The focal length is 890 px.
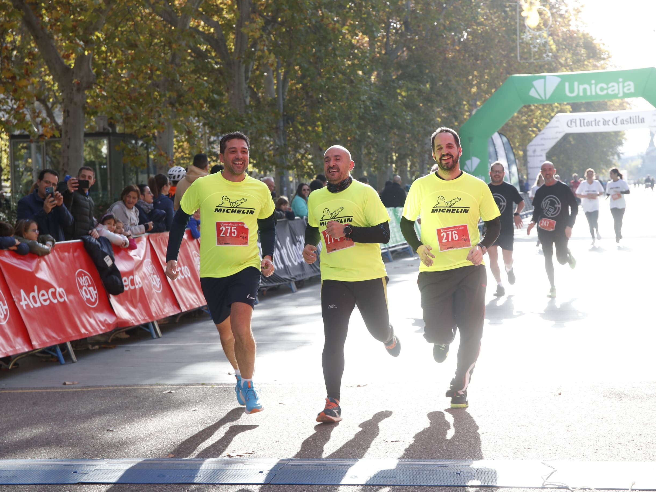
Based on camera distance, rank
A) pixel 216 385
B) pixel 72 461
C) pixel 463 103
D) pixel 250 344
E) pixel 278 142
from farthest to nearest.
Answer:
pixel 463 103, pixel 278 142, pixel 216 385, pixel 250 344, pixel 72 461

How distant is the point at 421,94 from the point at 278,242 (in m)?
21.7

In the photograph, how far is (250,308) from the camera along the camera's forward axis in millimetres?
6156

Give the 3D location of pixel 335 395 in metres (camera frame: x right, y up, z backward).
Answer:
(0.05, -0.98, -5.83)

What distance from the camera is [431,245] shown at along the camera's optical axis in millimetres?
6234

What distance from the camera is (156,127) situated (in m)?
17.7

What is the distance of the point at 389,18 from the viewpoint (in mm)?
33049

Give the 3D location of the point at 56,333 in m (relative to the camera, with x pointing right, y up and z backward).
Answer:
(-2.59, -0.84, -8.55)

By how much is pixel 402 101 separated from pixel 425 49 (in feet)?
8.75

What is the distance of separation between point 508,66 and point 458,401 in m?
35.6

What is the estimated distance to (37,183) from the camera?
9.49 m

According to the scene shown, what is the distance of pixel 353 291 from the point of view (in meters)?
5.98

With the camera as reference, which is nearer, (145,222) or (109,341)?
(109,341)

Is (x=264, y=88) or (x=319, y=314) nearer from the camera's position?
(x=319, y=314)

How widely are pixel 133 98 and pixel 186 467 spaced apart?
541 inches

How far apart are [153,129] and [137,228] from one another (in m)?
7.39

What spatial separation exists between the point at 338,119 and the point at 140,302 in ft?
56.0

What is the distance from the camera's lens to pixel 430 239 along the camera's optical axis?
6230 mm

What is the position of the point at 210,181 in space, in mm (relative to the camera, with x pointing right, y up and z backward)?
(-807, 446, -6142)

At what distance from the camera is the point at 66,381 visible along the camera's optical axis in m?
7.76

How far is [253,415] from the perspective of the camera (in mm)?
6152

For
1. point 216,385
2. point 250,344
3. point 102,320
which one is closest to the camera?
point 250,344

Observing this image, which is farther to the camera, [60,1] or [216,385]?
[60,1]
